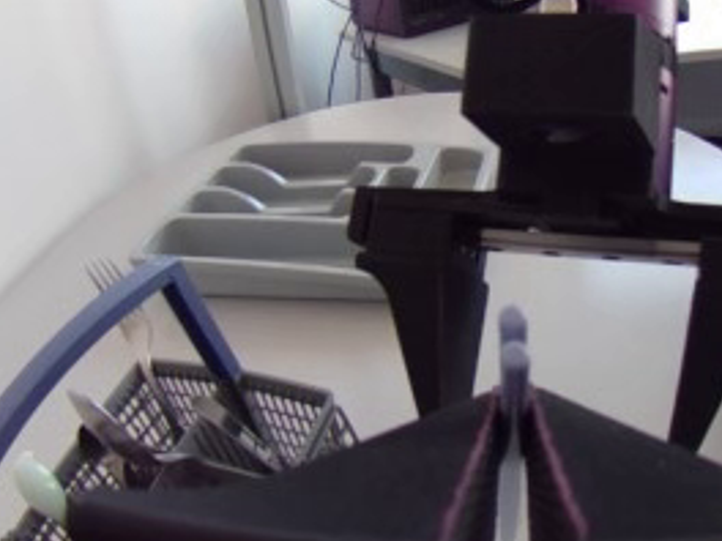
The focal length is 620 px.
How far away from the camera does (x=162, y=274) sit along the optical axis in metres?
0.300

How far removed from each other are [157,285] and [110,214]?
67.8 centimetres

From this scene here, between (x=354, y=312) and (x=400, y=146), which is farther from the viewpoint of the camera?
(x=400, y=146)

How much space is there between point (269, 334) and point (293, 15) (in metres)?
1.167

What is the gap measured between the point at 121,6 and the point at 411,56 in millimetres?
645

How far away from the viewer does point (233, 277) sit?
61.7 cm

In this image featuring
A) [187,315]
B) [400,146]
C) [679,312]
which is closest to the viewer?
[187,315]

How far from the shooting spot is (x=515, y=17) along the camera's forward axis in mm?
142

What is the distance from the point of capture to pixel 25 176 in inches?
32.30

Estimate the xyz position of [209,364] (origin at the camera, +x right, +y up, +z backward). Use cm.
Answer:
(-9.1, -5.5, -35.8)

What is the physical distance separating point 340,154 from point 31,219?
480 mm

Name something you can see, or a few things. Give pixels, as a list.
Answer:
- basket (154, 438)
- thin blue strip (512, 370)
- grey organizer (304, 206)

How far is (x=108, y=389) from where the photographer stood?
0.565m

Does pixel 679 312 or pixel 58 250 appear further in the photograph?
pixel 58 250

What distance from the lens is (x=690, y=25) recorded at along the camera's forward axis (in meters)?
1.236

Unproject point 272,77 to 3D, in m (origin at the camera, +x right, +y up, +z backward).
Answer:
(-0.170, 0.339, -1.073)

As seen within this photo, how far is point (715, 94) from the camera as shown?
6.510 ft

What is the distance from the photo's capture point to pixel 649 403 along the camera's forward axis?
16.35 inches
